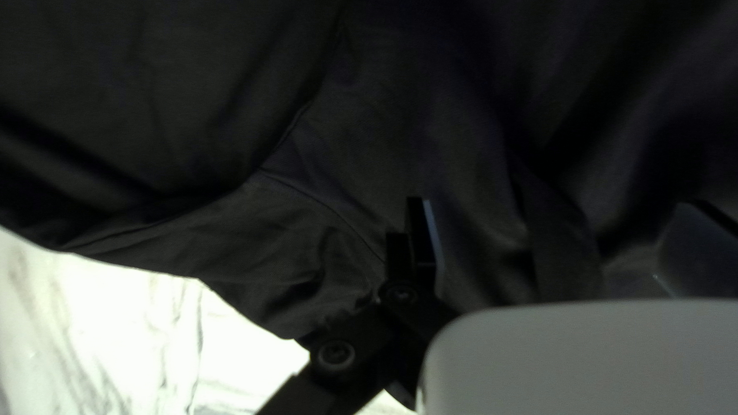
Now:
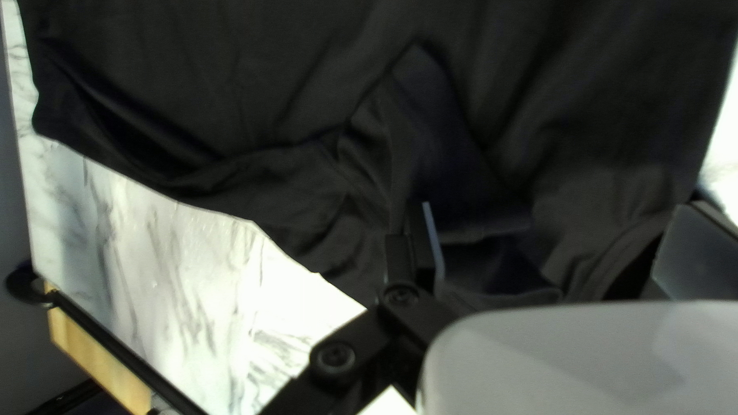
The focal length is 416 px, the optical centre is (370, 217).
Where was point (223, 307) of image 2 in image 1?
[145, 382]
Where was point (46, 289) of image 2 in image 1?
out of view
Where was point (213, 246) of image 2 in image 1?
[121, 301]
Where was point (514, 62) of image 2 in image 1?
[607, 37]
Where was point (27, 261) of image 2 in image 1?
out of view
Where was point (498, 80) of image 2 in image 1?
[580, 63]
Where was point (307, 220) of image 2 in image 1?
[277, 270]
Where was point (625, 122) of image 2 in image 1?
out of view
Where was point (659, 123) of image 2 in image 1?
out of view
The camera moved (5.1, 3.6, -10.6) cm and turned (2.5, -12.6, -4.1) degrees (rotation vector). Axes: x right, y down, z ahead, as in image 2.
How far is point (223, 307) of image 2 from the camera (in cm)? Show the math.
In image 1: (145, 382)
Lens distortion: small
With the camera's turn undone = (145, 382) rotated by (-2.5, 12.6, 4.1) degrees = (239, 375)
Parallax in y = 375 - 307 = 68 px
Pixels from centre = 375 - 217 = 158 px
Depth = (focal length · move down - pixels from centre · move ahead) / parallax = (416 · 3.6 - 158 · (-10.6)) / 68 = (1497.6 - (-1674.8)) / 68 = 3172.4 / 68 = 46.7 cm
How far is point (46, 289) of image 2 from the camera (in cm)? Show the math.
In image 1: out of view, so can't triangulate
Depth by eye ≈ 68.6 cm
